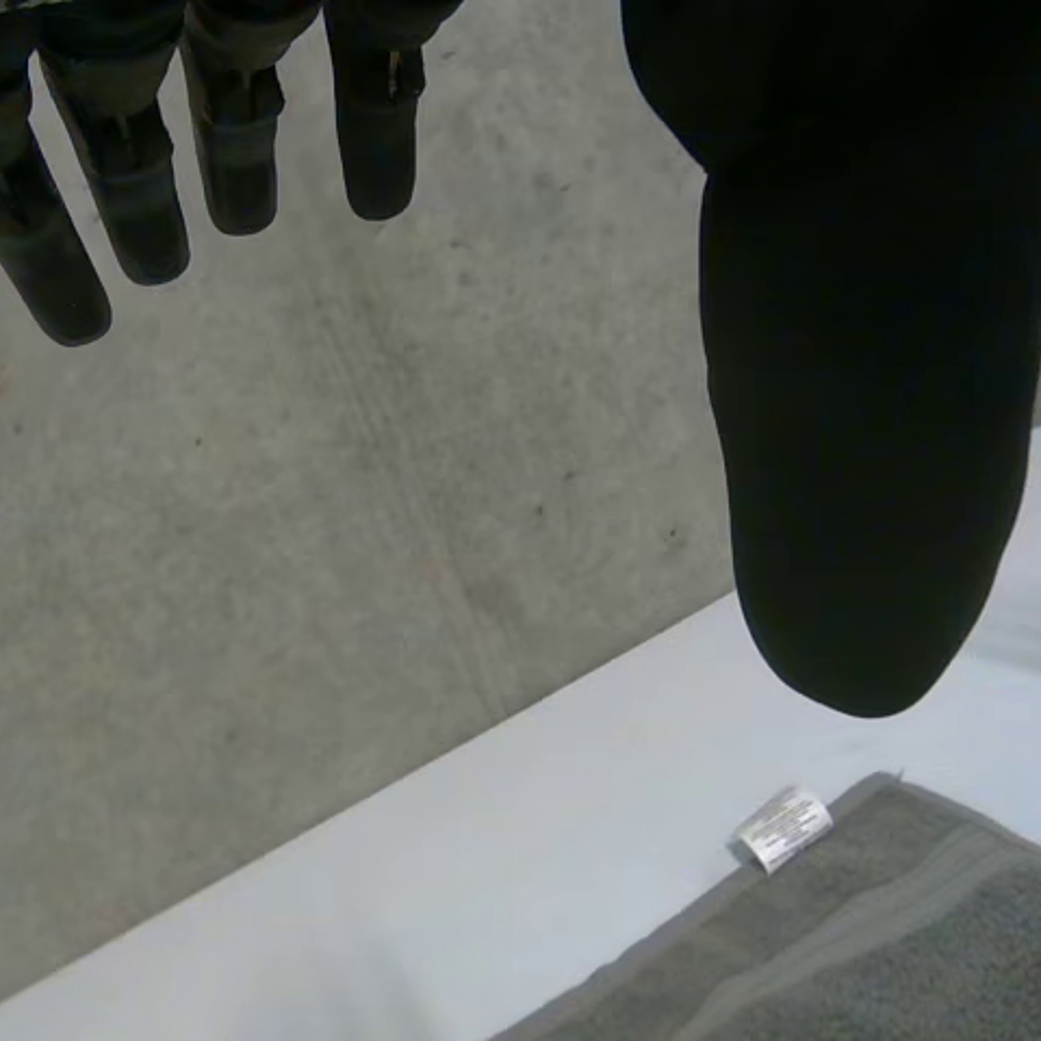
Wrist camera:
From this photo, how wide is the label? Use cm. Tell me briefly.
=> The label is approximately 3.2cm in width.
Find the depth of the label. Use cm. Tell me briefly.
=> Relative to the camera, the label sits at a depth of 45.4cm.
